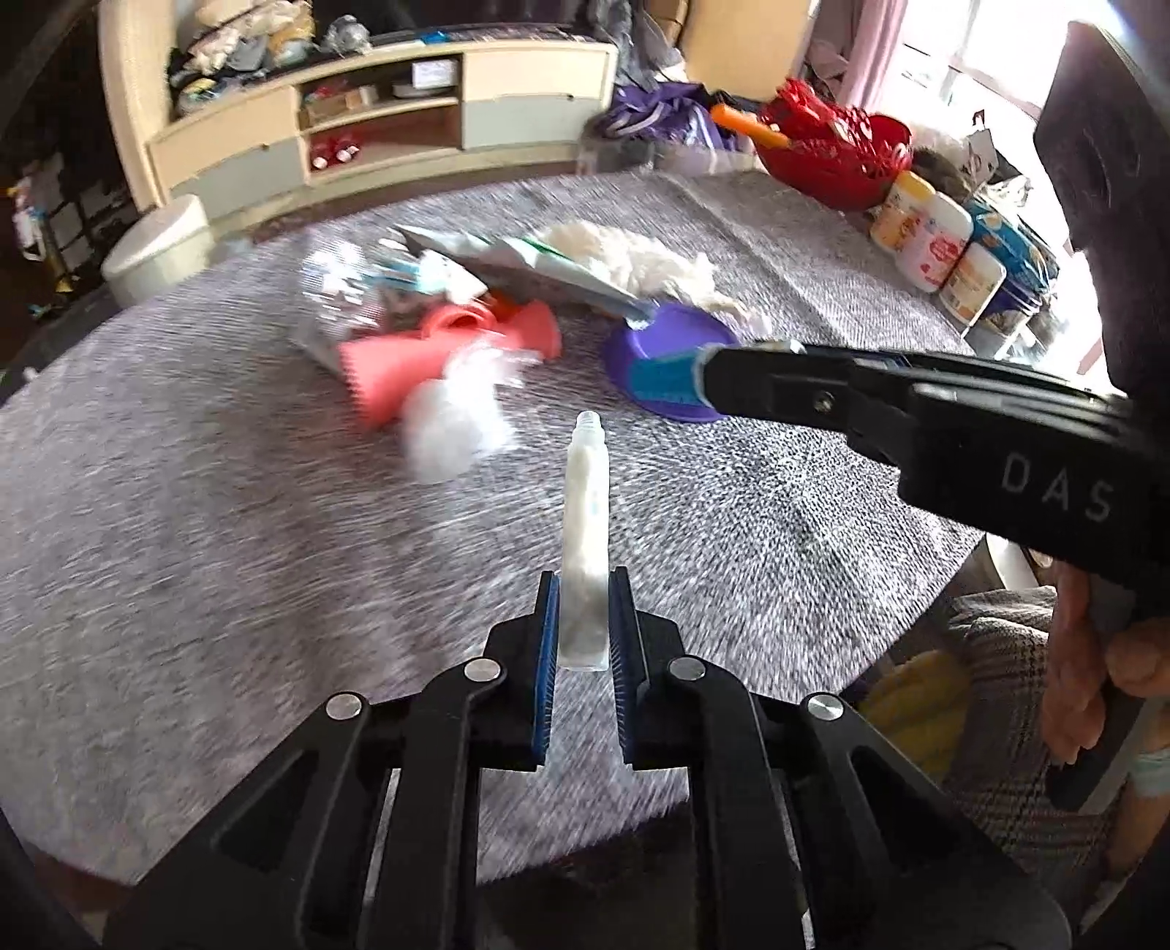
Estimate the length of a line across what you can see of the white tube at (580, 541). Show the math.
Real size ~ 1.3 cm
Opposite edges: (561, 541), (608, 541)
Size in the image = 608 - 561 = 47 px
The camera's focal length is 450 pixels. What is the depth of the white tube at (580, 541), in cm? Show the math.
Depth = focal length * real size / size in the image = 450 * 1.3 / 47 = 12.4 cm
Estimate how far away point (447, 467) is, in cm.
15.4
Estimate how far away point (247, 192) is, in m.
0.870
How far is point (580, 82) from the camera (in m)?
1.040
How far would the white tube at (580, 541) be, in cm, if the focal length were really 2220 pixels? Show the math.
Depth = focal length * real size / size in the image = 2220 * 1.3 / 47 = 61.4 cm
